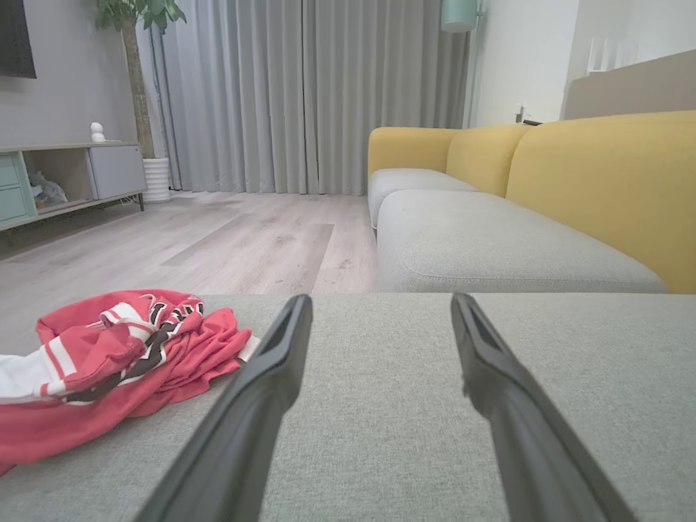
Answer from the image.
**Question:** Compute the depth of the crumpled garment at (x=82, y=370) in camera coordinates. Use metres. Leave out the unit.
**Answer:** 0.246

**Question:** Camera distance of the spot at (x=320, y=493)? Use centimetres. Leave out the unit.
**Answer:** 20.1

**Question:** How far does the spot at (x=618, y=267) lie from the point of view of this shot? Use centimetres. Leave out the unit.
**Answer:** 66.8

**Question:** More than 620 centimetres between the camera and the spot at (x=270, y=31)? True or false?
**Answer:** false

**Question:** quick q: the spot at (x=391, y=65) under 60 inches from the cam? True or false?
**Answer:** false

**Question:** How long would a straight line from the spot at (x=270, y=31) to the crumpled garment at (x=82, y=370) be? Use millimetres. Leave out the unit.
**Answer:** 3843

